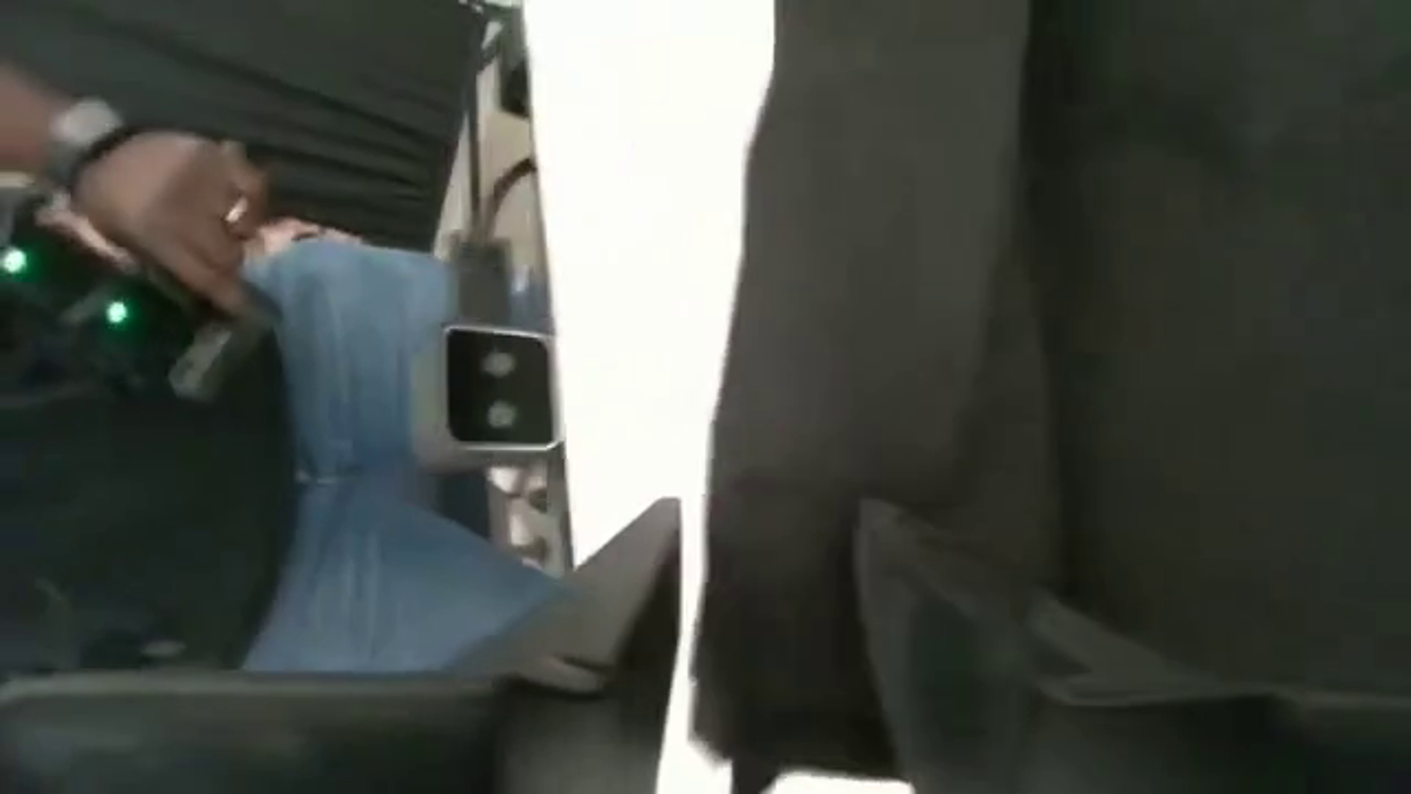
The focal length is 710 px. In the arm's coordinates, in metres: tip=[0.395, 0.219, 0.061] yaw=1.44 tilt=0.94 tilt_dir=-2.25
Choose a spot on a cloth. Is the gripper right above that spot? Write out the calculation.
Cloth: at (783, 554)
Going straight down, the gripper lands at: (795, 520)
Error right in the image ≈ -0.003 m
Error up in the image ≈ -0.005 m
Image right, in the arm's axes = (cos(yaw), sin(yaw)) = (cos(1.44), sin(1.44)) = (0.130, 0.991)
Image up, in the arm's axes = (-sin(yaw), cos(yaw)) = (-0.991, 0.130)
Move = error right * image right + error up * image up = -0.003 * (0.130, 0.991) + (-0.005) * (-0.991, 0.130) = (0.005, -0.004) m
New position = tip + move = (0.395, 0.219) + (0.005, -0.004) = (0.400, 0.215) m
Distance to move = sqrt(0.005^2 + (-0.004)^2) = 0.006 m
Lined up (within 0.02 m)? 0.006 < 0.02, so yes
